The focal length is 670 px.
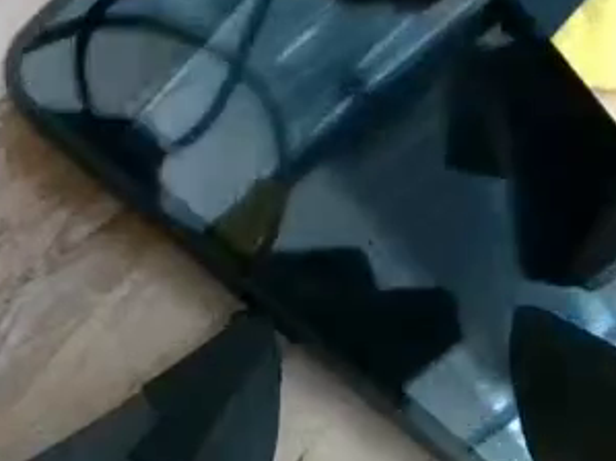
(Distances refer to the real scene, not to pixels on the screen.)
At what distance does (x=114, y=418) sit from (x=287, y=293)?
5.2cm

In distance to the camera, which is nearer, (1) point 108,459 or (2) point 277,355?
(1) point 108,459

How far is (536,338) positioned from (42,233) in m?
0.08

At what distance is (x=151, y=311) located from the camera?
11.6 cm

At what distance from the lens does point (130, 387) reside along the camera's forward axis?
113 mm

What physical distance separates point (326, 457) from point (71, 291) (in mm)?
56

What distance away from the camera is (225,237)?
114mm

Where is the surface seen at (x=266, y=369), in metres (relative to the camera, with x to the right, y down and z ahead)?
(-0.005, 0.019, 0.090)

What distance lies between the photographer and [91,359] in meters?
0.11

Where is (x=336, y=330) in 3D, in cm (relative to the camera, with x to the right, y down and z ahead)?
(0.5, 1.8, 12.0)

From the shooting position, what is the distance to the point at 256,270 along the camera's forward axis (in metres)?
0.12

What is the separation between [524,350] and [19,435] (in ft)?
0.25

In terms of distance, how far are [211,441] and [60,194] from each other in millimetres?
61

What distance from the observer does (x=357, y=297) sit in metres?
0.12

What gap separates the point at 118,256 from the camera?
0.12 m

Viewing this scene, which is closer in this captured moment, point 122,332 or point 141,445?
point 141,445

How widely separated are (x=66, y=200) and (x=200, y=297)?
2.8 centimetres

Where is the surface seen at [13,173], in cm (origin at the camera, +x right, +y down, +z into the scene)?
(-4.7, -0.9, 10.9)

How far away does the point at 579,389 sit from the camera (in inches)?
3.12

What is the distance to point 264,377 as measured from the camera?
0.291 ft
